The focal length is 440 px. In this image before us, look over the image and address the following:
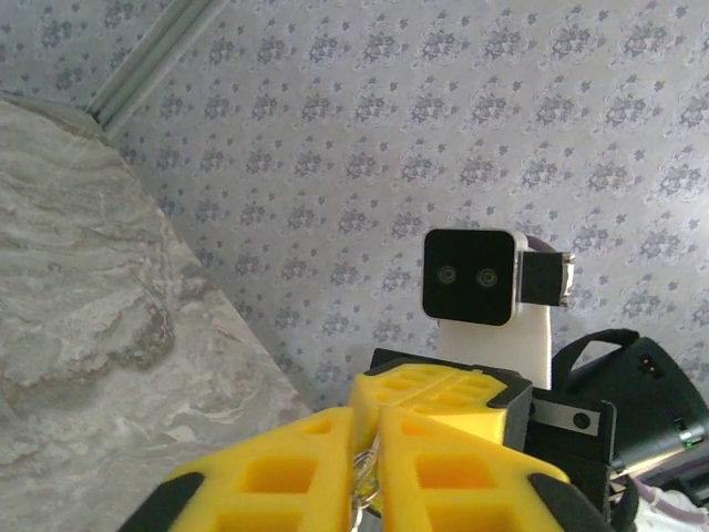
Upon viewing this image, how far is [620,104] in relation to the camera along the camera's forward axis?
1.891 ft

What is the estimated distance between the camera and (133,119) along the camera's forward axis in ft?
2.50

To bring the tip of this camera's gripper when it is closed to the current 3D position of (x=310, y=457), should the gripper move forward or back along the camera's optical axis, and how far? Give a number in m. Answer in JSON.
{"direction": "back", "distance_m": 0.023}

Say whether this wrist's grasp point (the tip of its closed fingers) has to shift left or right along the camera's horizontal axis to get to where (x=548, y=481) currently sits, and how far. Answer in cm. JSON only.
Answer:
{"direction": "right", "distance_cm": 2.5}

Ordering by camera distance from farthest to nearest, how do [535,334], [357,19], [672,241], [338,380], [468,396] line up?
[338,380] → [357,19] → [672,241] → [535,334] → [468,396]

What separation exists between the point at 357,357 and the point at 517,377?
58.4 centimetres

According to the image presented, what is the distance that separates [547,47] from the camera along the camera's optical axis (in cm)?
58.6

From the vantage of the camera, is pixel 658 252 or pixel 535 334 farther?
pixel 658 252

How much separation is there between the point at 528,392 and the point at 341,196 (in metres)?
0.57

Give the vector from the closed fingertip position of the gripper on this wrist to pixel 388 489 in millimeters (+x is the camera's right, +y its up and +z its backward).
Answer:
(3, 4, 33)

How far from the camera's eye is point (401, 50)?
634 mm

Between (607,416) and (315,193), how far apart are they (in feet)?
1.93

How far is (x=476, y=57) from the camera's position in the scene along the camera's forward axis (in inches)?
24.03

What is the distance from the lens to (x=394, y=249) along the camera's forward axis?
0.68m

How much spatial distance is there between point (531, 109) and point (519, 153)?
2.43 inches

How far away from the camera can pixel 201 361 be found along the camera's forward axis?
570 millimetres

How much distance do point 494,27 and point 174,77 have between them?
0.52 metres

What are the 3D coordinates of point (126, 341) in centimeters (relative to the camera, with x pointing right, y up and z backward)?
(-26.8, -8.7, -49.7)

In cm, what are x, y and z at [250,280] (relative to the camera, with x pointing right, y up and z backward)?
(-18.9, -2.5, -75.3)

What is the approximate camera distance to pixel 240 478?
0.206ft

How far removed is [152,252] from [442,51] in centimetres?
50.8

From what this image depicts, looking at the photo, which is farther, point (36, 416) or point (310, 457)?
point (36, 416)

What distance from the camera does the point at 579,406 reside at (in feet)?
0.56

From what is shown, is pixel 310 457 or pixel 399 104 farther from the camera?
pixel 399 104

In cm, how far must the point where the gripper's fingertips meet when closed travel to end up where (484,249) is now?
11.6

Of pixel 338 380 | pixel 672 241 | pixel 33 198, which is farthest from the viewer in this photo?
pixel 338 380

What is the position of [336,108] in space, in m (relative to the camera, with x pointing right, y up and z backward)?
(-0.037, 0.245, -0.671)
